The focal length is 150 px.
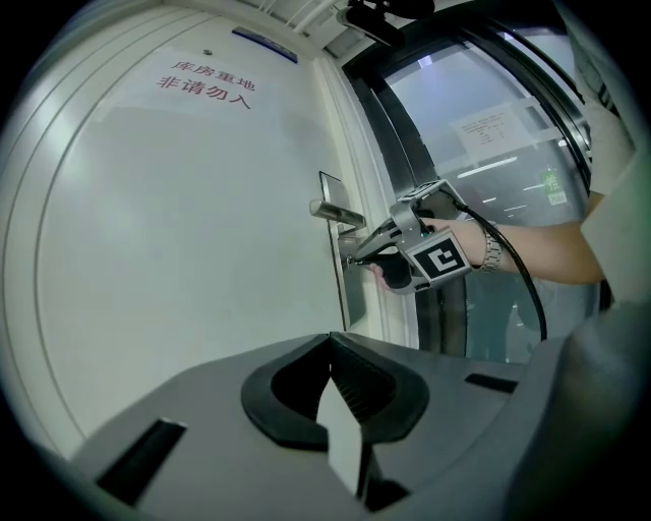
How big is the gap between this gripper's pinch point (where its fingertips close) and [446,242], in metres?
0.128

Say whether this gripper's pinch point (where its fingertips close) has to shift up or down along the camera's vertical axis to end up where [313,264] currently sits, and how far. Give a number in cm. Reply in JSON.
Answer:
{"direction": "up", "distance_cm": 4.5}

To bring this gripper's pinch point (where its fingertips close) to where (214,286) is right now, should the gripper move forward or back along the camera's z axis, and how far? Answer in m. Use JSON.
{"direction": "forward", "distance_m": 0.039}

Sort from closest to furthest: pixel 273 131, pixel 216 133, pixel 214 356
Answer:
pixel 214 356, pixel 216 133, pixel 273 131

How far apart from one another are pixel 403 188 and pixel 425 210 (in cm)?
47.2

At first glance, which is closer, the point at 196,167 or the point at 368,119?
the point at 196,167

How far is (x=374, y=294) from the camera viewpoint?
0.325 meters

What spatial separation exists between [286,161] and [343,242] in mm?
186

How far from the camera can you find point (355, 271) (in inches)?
12.31

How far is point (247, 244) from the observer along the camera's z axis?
0.184 metres

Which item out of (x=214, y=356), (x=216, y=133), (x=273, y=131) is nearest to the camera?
(x=214, y=356)

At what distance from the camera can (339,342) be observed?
91 mm

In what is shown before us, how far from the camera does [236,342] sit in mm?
152

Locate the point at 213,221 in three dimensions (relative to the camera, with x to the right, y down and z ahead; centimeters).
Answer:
(-13.5, -4.5, 15.7)

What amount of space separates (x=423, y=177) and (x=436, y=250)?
66.3 centimetres

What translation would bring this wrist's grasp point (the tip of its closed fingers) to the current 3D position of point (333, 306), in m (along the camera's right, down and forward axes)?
(0.004, 0.032, 0.158)

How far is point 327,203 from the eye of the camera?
0.193m

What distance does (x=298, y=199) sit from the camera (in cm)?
25.4

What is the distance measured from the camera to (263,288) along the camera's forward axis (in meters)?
0.190

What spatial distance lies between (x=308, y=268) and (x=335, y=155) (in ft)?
1.019

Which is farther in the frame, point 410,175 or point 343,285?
point 410,175

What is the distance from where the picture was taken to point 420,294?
0.519 m

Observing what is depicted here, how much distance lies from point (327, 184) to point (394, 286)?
0.237m

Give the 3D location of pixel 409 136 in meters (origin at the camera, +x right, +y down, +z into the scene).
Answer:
(0.415, -0.615, 0.597)

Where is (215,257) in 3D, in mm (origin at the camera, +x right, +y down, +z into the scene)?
(-127, -1, 154)

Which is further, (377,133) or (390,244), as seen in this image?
(377,133)

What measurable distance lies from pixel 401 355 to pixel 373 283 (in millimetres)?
265
